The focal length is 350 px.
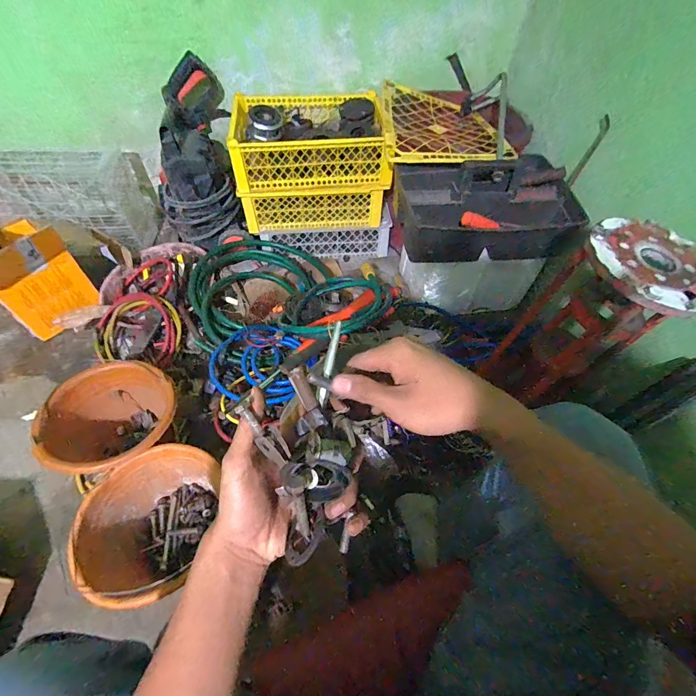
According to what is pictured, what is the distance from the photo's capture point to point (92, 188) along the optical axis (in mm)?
1104

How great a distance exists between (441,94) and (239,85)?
0.60m

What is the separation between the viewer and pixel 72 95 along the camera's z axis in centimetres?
97.0

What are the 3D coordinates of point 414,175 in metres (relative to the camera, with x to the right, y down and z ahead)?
(0.160, -0.415, 0.846)

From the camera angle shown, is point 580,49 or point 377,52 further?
point 377,52

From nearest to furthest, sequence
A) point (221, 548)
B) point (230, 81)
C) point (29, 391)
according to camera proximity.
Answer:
point (221, 548) → point (29, 391) → point (230, 81)

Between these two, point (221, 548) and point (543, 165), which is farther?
point (543, 165)

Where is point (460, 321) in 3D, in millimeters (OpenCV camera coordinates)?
(339, -81, 1057)

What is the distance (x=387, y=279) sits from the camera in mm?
1131

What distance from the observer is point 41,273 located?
0.89 m

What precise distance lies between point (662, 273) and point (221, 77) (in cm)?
115.9

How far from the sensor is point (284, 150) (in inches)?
35.36

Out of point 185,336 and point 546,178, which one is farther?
point 185,336

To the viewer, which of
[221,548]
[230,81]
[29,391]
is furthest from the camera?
[230,81]

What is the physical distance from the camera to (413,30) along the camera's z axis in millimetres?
920

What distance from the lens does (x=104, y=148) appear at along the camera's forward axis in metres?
1.05

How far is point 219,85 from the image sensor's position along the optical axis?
3.326ft

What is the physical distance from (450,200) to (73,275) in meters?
1.00

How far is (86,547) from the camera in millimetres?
581

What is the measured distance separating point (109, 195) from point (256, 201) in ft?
1.69

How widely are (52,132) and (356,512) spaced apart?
1.34m

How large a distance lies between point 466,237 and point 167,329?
2.583 ft

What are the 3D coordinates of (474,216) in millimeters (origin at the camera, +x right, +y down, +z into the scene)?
(270, -280, 753)
